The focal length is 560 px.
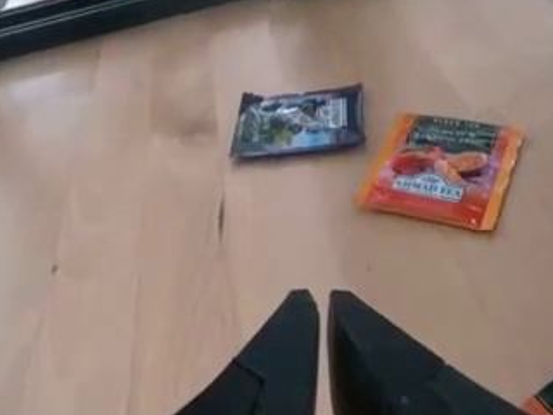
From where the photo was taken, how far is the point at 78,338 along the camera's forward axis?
24.1 cm

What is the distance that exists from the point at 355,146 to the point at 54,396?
0.631 feet

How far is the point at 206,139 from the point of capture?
1.125 ft

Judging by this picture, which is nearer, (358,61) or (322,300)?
(322,300)

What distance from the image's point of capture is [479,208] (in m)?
0.252

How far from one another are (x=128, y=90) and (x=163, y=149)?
95 millimetres

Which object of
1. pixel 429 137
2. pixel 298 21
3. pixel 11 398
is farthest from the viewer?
pixel 298 21

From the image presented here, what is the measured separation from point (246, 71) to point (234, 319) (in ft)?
0.717

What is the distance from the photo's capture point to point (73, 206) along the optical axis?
317mm

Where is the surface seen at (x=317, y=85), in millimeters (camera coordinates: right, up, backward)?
(26, 78, -367)

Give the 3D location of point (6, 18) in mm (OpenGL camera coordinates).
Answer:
(-248, 173, -515)

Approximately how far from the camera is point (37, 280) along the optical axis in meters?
0.274

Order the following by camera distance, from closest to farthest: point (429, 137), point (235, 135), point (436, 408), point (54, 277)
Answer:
1. point (436, 408)
2. point (54, 277)
3. point (429, 137)
4. point (235, 135)

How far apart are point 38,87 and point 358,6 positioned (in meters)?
0.261

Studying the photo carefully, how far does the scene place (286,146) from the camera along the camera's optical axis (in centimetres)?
31.6

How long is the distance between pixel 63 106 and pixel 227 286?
0.796ft

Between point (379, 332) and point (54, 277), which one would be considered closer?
point (379, 332)

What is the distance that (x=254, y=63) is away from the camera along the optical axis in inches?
16.01

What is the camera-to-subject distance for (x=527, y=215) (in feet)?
0.810

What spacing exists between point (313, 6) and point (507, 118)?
0.717ft

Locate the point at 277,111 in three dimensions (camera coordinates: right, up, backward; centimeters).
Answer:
(0.0, 5.8, -34.5)

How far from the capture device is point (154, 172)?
327 millimetres

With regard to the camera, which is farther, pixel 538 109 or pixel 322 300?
pixel 538 109
